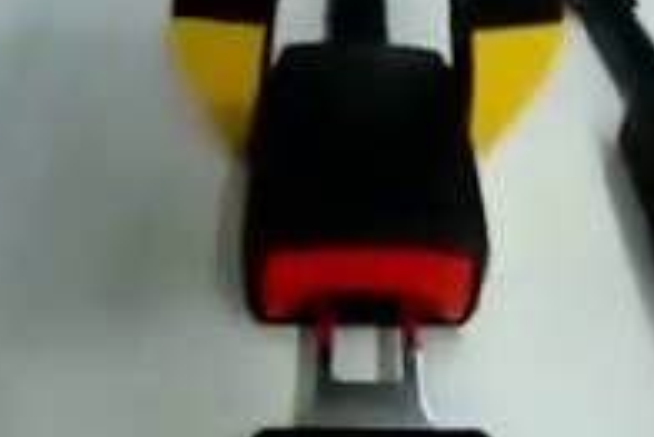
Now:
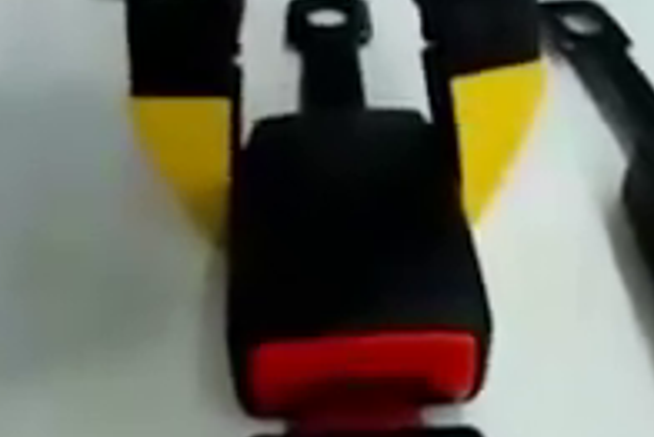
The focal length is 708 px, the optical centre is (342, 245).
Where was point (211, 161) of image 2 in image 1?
[241, 82]
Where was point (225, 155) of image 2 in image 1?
[254, 76]
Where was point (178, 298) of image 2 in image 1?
[194, 206]
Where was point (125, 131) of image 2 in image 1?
[162, 50]
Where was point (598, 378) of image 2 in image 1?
[587, 305]
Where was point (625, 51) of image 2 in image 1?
[630, 10]
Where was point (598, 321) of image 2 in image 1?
[590, 253]
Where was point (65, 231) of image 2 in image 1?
[88, 141]
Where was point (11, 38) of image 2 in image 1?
out of view
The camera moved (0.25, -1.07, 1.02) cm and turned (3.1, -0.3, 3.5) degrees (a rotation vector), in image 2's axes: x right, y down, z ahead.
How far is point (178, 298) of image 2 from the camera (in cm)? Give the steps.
Same point in image 1: (194, 206)
Lens distortion: small
Without the rotation = (194, 206) rotated by (-3.1, 0.3, -3.5) degrees = (197, 253)
Parallax in y = 253 − 298 = -45 px
Pixels from centre = 253 − 245 = 8 px
Depth = (focal length × move down − pixels from centre × move ahead) ÷ parallax = (708 × (-1.07) − 8 × 1.02) ÷ (-45) = (-757.56 − 8.16) ÷ (-45) = -765.72 ÷ (-45) = 17.0 cm
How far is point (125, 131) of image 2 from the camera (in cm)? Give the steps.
Same point in image 1: (162, 50)
Lens distortion: too large to triangulate
Estimated depth ≈ 20.0 cm
